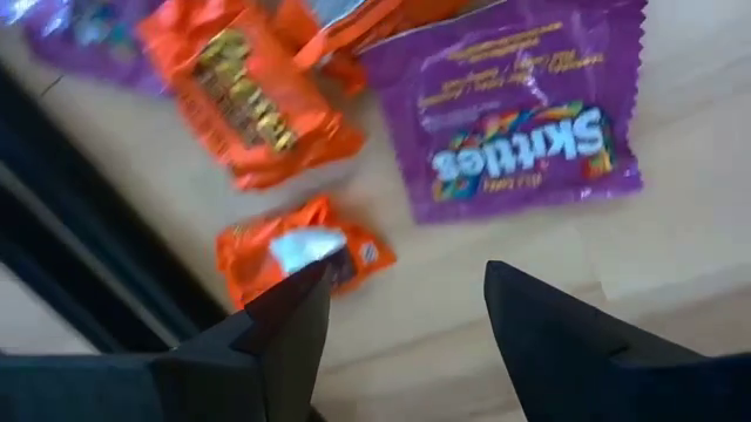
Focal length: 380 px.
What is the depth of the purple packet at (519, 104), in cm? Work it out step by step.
Physical size ≈ 8.2 cm
Opposite edges: (388, 124), (635, 87)
Size in pixels = sqrt((635 - 388)^2 + (124 - 87)^2) = 250 px
Depth = focal length * physical size / size in pixels = 380 * 8.2 / 250 = 12.5 cm
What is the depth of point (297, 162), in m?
0.141
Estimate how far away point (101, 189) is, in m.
0.177
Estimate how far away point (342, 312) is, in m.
0.195
